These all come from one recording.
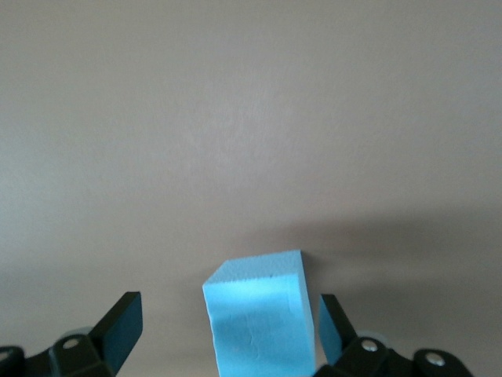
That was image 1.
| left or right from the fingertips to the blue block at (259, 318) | right |
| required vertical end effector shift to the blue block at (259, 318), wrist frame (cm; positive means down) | +1.1 |
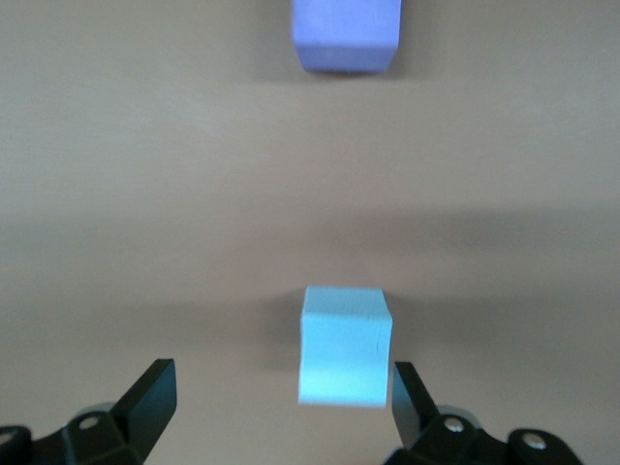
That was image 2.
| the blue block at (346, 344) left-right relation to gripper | right |
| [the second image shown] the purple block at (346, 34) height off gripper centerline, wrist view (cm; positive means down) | -16.6 |
